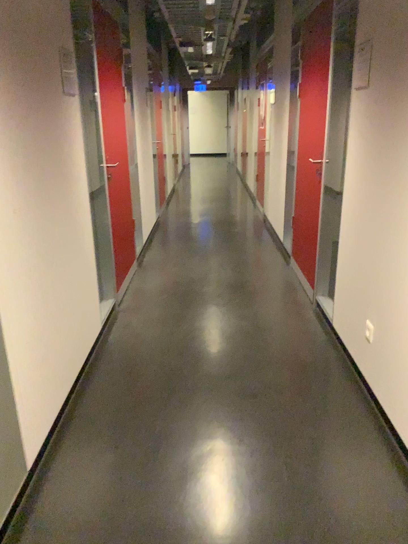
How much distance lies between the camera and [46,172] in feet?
6.47

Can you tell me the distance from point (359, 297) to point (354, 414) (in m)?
0.58

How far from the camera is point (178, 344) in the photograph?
2873 mm

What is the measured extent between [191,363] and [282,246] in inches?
87.2

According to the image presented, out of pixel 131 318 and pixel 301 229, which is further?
pixel 301 229

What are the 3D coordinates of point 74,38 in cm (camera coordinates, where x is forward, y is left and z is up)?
(242, 69, 122)

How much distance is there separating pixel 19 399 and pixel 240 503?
0.90 metres

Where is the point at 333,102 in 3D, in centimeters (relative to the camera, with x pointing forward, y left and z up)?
(285, -82, 104)

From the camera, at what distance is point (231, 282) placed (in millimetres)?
3908

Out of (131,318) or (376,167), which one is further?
(131,318)

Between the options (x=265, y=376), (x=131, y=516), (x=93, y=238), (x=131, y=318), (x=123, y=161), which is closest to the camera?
(x=131, y=516)

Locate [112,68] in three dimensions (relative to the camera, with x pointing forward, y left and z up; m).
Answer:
(3.39, 0.68, 1.48)

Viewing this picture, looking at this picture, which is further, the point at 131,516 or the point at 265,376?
the point at 265,376

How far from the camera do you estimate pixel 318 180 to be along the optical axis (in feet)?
11.1

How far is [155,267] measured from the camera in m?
4.32

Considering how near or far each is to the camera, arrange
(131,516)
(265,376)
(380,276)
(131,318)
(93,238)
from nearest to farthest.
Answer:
(131,516), (380,276), (265,376), (93,238), (131,318)

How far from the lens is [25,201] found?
1732mm

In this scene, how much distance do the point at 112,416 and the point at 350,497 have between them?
3.66ft

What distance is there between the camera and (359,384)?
238 centimetres

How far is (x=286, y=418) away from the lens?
2148 mm

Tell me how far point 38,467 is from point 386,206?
6.02ft

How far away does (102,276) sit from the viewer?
309 centimetres

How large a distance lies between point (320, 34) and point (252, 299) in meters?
1.94
